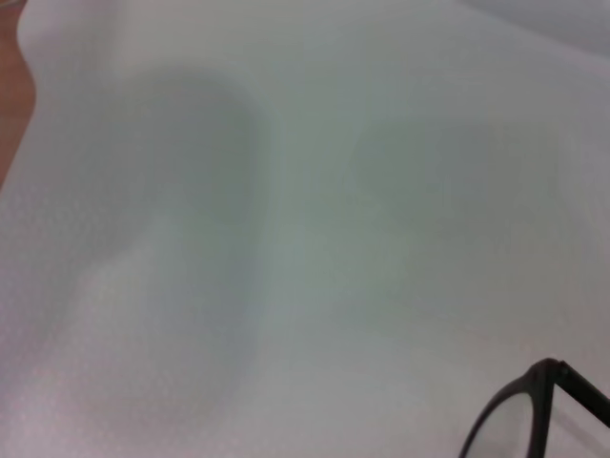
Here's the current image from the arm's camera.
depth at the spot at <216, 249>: 9.7 inches.
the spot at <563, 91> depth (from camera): 13.3 inches.
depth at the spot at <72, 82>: 10.8 inches.
